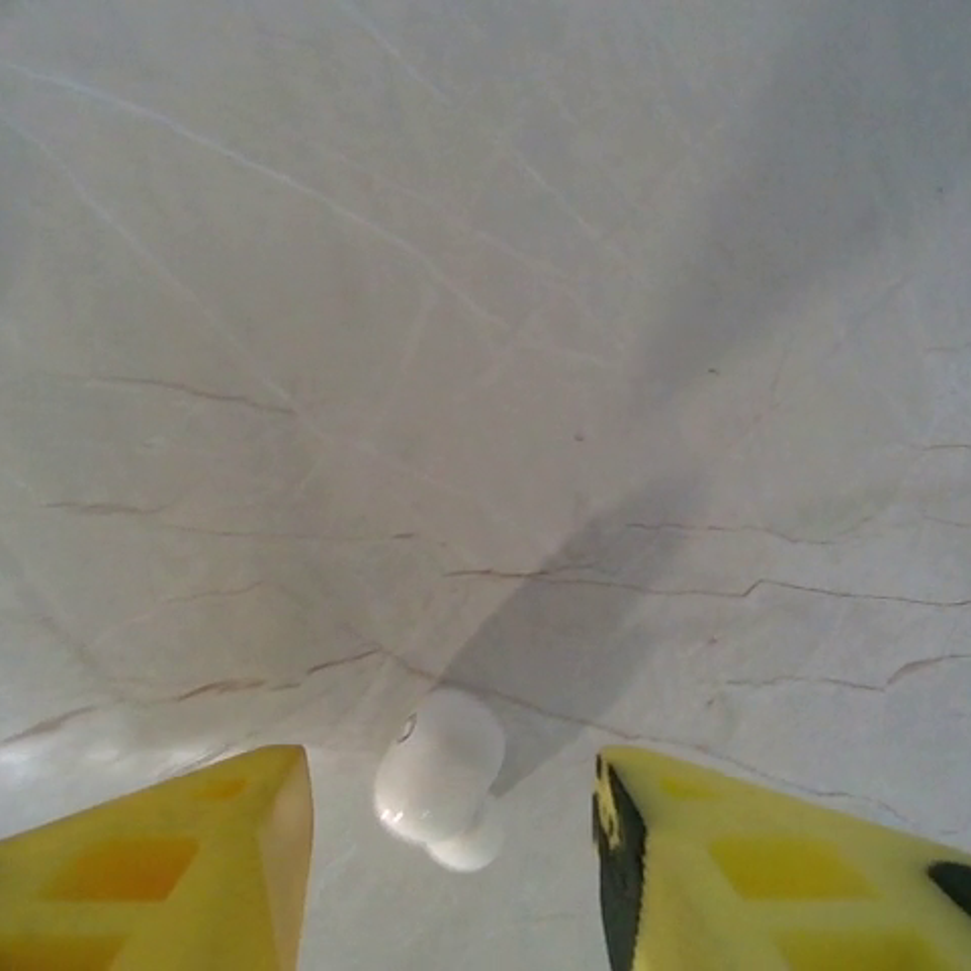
Does the white earbud stretch wider than 40 millimeters? (yes/no)
No

